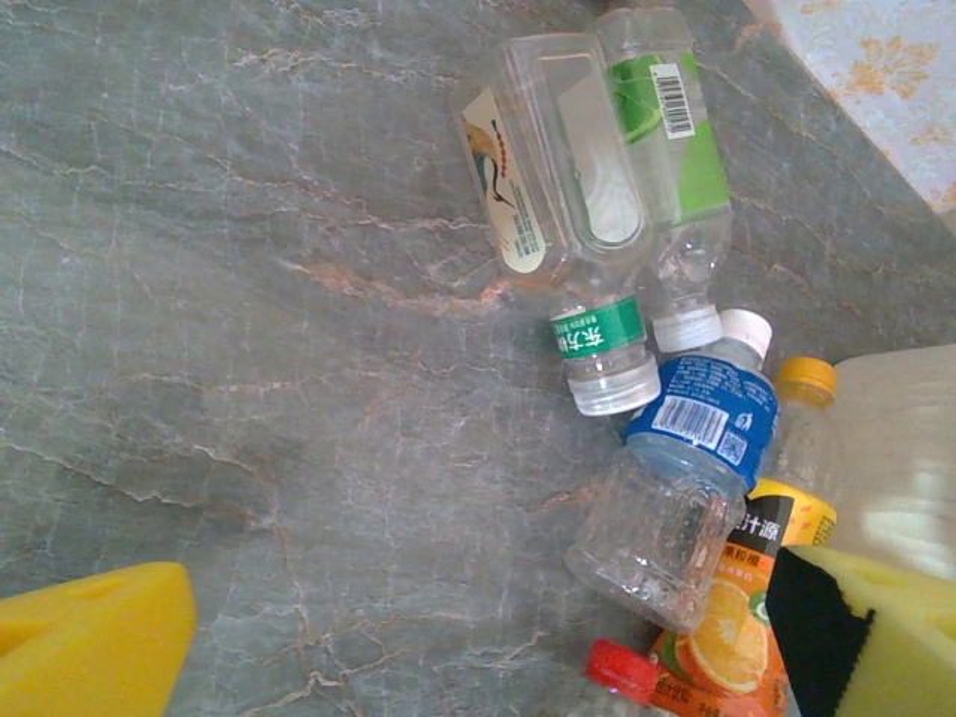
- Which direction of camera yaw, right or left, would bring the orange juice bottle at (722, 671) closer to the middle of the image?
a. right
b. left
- a. right
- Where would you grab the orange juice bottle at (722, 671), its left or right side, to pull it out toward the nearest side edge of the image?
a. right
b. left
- a. right
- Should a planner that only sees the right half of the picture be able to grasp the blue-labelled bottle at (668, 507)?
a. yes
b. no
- a. yes
